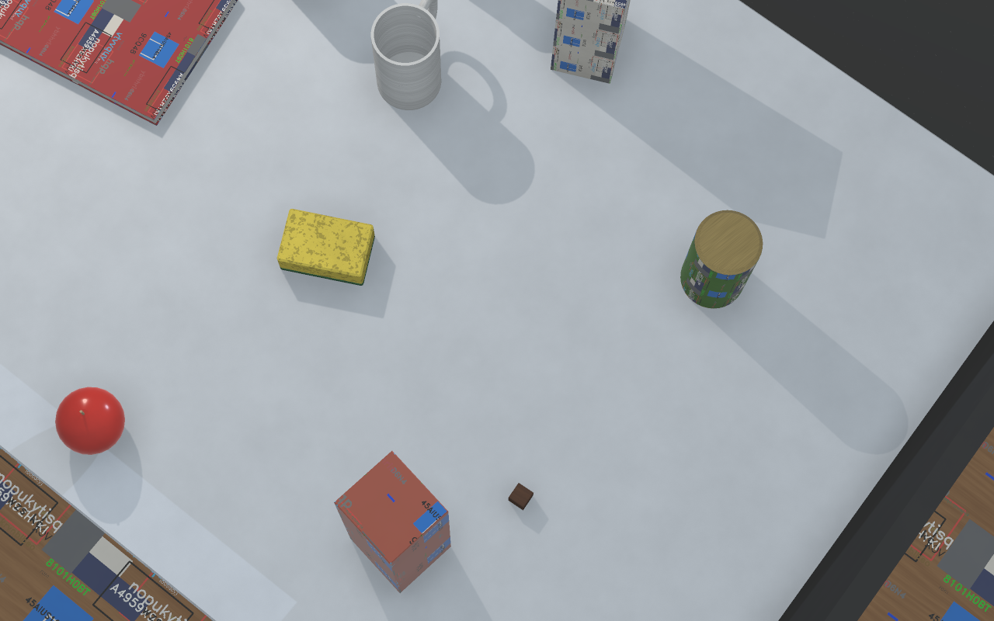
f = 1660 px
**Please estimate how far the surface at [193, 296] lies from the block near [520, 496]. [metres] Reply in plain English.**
0.39 m or so.

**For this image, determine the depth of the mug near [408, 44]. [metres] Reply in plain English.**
I'd estimate 1.76 m.

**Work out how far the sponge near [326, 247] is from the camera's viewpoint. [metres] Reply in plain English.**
It's 1.69 m away.

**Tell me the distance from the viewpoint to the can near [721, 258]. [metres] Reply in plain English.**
That's 1.60 m.

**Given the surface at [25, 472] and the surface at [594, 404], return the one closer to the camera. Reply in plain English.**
the surface at [594, 404]

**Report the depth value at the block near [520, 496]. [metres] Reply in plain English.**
It's 1.63 m away.

